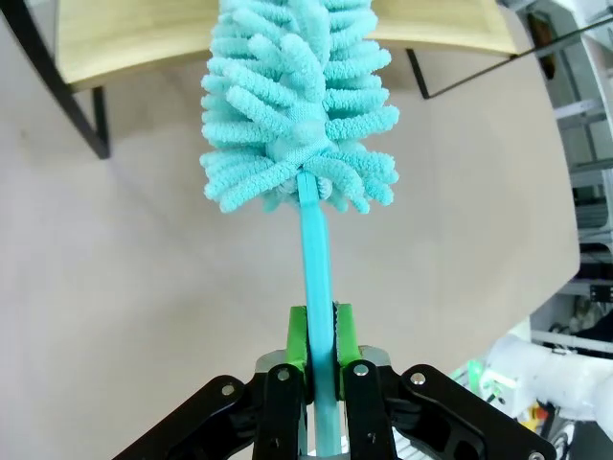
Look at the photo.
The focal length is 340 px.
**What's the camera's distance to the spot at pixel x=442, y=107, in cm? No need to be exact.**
Approx. 42 centimetres.

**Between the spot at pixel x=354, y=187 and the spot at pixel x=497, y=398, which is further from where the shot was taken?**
The spot at pixel x=497, y=398.

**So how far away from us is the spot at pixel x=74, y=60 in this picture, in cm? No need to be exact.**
Approx. 13 centimetres.

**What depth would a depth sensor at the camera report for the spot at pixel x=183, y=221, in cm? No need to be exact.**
Approx. 30 centimetres.

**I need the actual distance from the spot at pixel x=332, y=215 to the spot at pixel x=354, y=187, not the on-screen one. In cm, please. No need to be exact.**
Approx. 23 centimetres.

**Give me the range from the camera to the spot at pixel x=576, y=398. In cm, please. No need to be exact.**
Approx. 47 centimetres.

